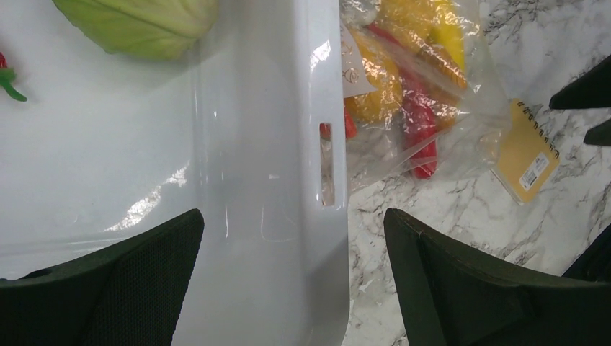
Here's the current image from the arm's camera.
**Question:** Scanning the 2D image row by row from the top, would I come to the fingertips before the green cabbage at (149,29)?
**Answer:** No.

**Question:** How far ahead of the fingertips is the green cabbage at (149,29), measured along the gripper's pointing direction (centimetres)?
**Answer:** 11 cm.

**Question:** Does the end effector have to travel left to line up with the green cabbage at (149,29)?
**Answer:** yes

